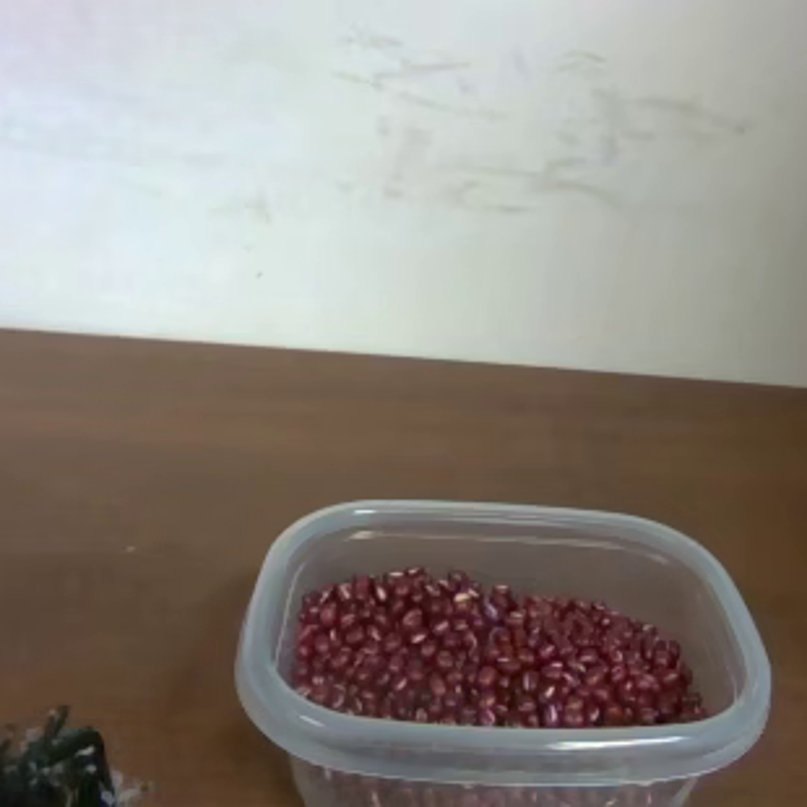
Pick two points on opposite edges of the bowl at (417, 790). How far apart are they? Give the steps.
True size ≈ 15.4 cm
Opposite edges: (238, 680), (769, 680)
Size in pixels = 769 - 238 = 531 px
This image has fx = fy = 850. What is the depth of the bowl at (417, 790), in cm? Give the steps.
Distance = focal length · true size / size in pixels = 850 · 15.4 / 531 = 24.7 cm
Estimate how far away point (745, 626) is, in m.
0.275
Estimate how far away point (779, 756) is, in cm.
32.9
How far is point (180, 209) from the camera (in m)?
0.551
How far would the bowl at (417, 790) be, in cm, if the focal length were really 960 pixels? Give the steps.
Distance = focal length · true size / size in pixels = 960 · 15.4 / 531 = 27.8 cm
